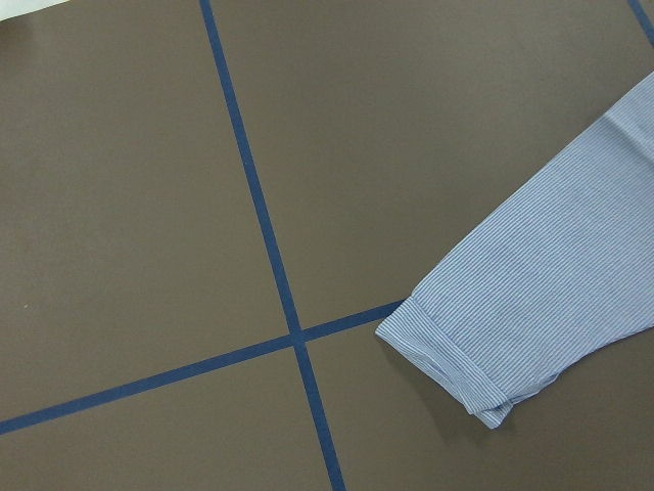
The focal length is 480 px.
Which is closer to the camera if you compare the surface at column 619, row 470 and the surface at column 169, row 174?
surface at column 619, row 470
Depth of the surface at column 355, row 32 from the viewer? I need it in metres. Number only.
0.461
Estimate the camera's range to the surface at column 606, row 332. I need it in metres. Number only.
0.379
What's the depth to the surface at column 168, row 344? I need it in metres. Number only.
0.394
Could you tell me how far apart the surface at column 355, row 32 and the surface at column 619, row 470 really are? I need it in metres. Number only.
0.436
